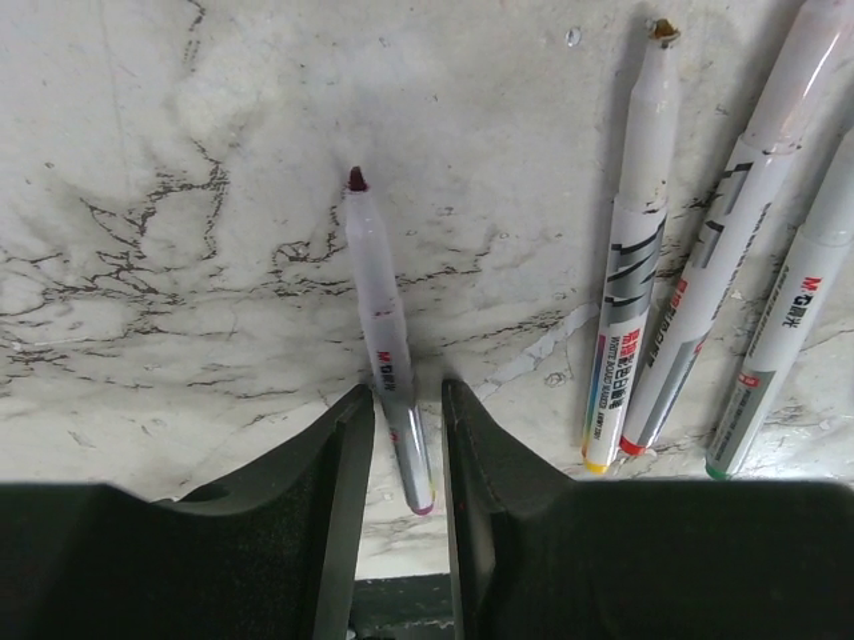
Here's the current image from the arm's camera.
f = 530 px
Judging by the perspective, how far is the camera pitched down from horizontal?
45 deg
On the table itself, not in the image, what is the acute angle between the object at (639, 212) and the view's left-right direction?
82 deg
